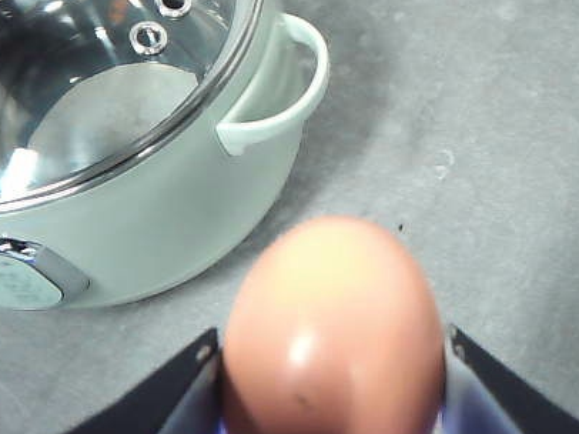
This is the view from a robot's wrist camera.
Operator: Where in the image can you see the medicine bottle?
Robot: can't see any medicine bottle
Operator: Point to the reddish-brown egg.
Robot: (331, 359)
Operator: Where in the image do you see the pot, and how far from the camera (in m)?
Robot: (136, 210), 0.296 m
